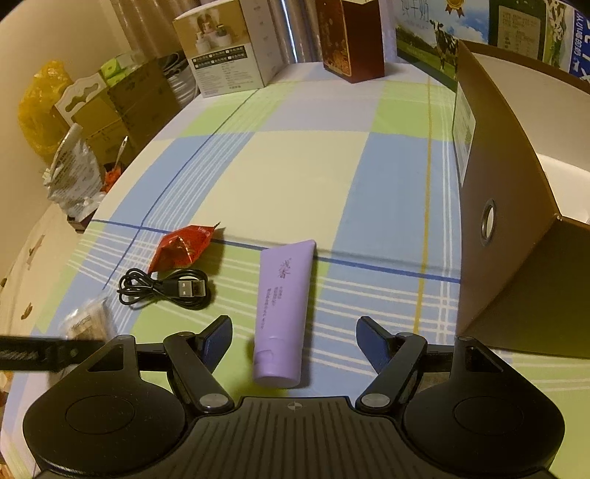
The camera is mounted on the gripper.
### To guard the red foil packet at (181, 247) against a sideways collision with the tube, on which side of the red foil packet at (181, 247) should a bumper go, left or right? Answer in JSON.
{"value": "right"}

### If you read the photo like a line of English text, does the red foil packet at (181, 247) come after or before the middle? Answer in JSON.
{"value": "before"}

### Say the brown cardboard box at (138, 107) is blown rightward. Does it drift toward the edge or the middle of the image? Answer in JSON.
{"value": "the middle"}

